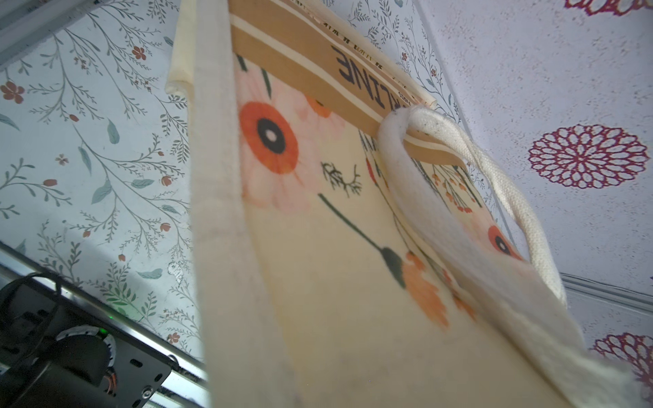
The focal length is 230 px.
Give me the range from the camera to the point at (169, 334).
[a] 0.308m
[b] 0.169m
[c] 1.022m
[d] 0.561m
a
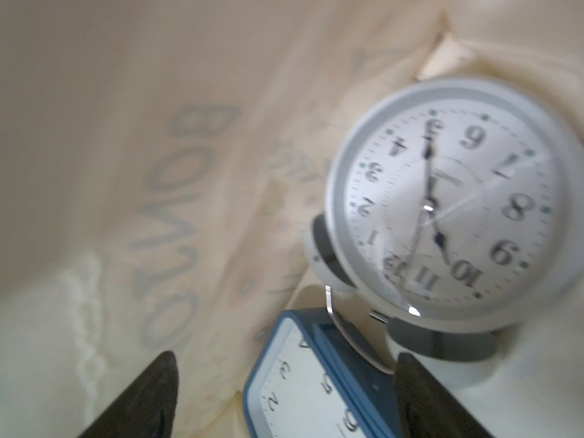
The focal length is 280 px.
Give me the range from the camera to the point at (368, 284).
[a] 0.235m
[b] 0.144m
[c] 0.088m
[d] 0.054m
b
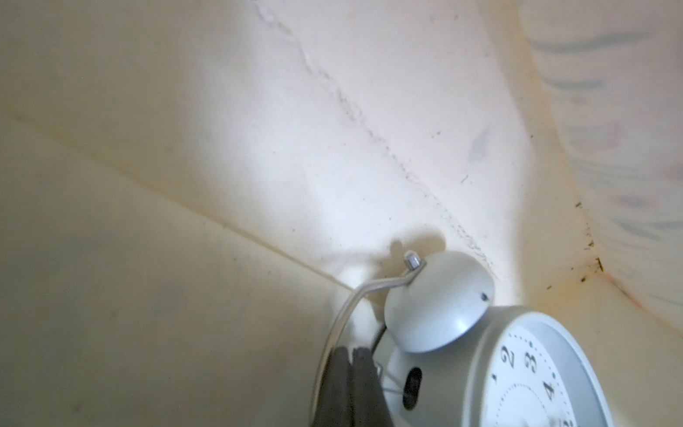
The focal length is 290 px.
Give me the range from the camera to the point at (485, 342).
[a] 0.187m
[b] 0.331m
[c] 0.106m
c
